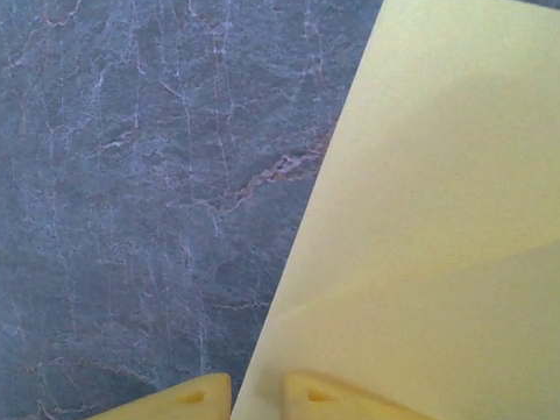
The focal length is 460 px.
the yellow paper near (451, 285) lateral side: Right
